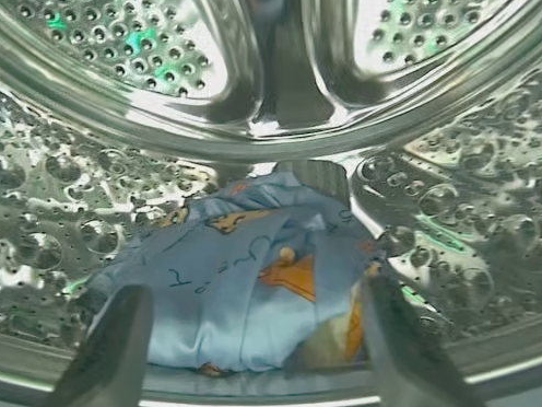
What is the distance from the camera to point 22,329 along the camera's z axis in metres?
0.216

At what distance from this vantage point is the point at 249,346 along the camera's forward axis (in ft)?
0.704

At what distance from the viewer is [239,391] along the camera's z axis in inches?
8.13

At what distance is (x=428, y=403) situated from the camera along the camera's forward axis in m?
0.076

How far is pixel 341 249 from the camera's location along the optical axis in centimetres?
22.9

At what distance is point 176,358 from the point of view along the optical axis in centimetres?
21.5

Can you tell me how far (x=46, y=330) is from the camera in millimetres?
219
